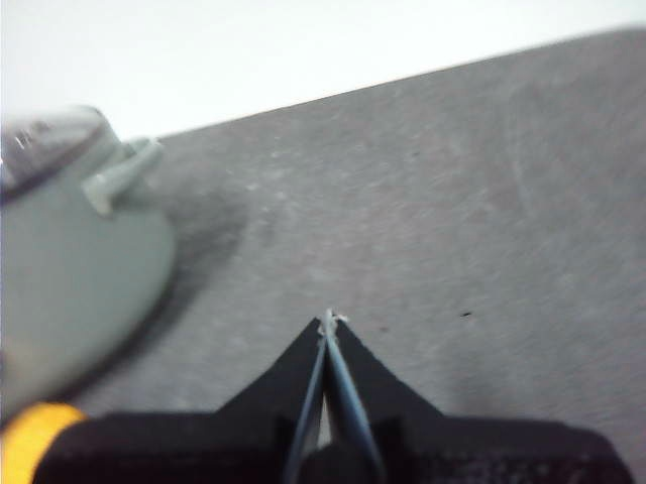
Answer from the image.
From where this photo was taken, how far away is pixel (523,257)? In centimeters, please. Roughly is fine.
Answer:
31
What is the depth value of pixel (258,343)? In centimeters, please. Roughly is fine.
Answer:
31
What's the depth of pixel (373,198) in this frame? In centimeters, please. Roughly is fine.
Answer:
43
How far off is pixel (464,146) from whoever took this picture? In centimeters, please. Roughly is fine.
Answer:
46
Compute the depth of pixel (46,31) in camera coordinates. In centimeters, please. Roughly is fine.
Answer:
67
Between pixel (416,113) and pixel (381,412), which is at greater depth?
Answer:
pixel (416,113)
